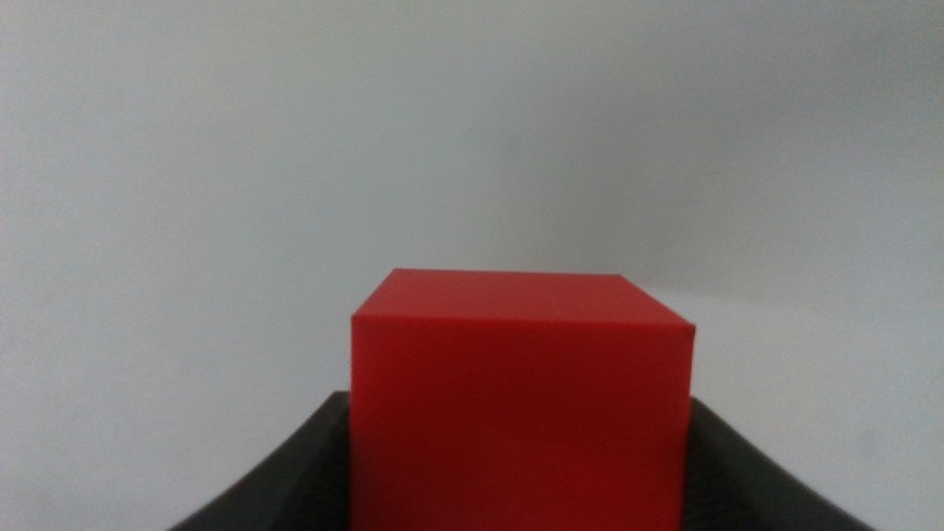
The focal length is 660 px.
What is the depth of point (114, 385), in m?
0.196
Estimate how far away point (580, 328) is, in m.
0.096
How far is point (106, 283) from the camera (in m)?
0.194
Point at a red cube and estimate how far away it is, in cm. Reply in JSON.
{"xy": [522, 375], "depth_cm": 9.6}
